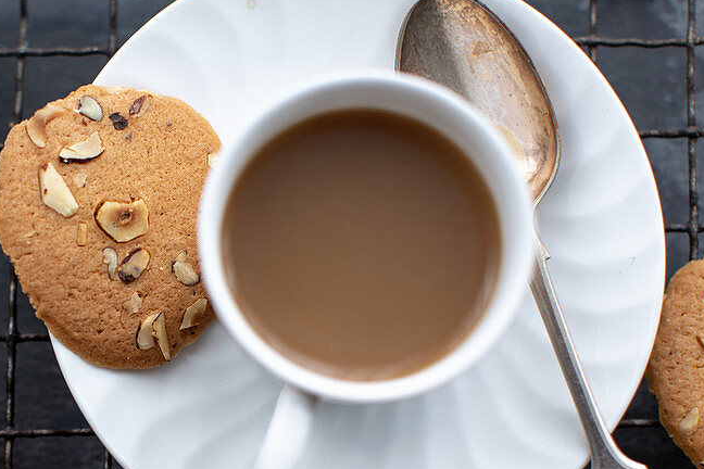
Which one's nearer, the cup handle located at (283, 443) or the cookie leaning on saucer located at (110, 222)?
The cup handle.
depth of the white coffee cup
30.8 centimetres.
